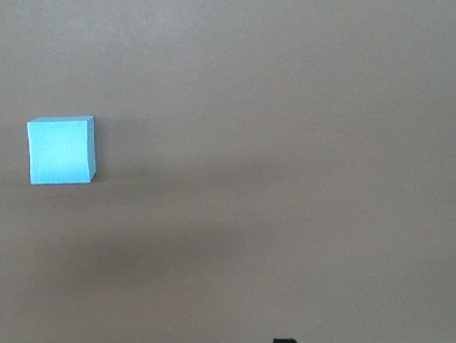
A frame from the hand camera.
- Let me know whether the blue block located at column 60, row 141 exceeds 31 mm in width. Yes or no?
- yes
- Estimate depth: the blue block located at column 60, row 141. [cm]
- around 43.9 cm
